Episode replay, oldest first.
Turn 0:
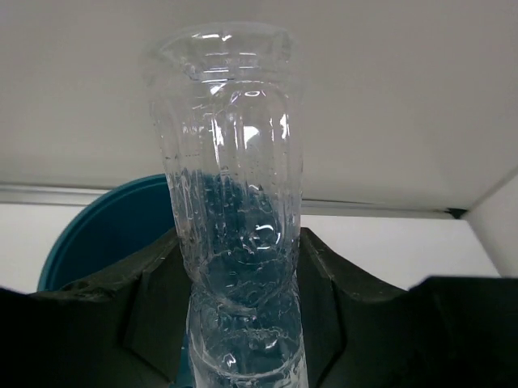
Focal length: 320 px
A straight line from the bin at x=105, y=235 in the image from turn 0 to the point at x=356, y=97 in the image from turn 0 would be 44 centimeters long.
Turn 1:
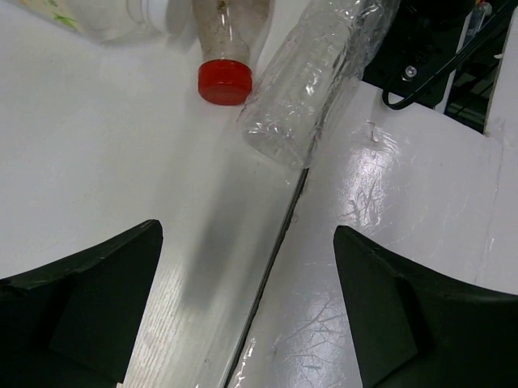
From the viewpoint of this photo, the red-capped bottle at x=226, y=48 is 23 centimeters away.
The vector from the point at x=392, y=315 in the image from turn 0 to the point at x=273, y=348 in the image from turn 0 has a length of 11 centimeters.
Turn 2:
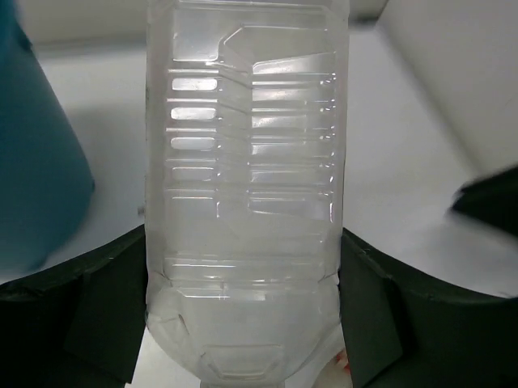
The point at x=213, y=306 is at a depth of 12 centimeters.
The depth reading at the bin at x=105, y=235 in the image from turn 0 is 34 centimeters.
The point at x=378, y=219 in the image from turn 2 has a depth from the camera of 47 centimeters.
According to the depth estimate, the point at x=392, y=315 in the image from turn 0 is 4 centimeters from the camera.
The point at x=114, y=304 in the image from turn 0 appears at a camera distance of 7 centimeters.
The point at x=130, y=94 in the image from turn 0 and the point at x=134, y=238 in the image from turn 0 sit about 24 centimeters from each other.
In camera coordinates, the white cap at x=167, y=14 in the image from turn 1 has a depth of 22 centimeters.
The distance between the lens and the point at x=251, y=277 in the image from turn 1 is 23 centimeters.
